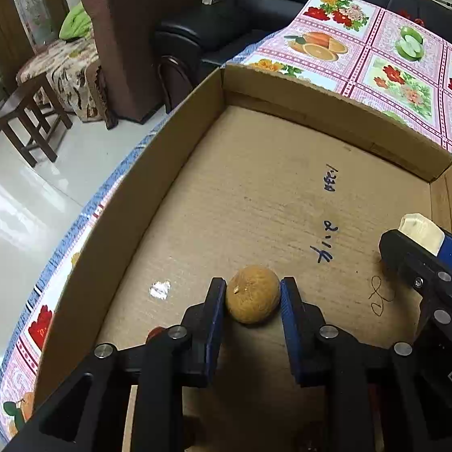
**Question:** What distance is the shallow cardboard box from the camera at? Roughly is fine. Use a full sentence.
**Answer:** The range from the camera to the shallow cardboard box is 0.16 m.

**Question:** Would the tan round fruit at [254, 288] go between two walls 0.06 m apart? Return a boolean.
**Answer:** True

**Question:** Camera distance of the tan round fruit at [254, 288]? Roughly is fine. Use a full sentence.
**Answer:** Along the camera's viewing axis, the tan round fruit at [254, 288] is 0.11 m out.

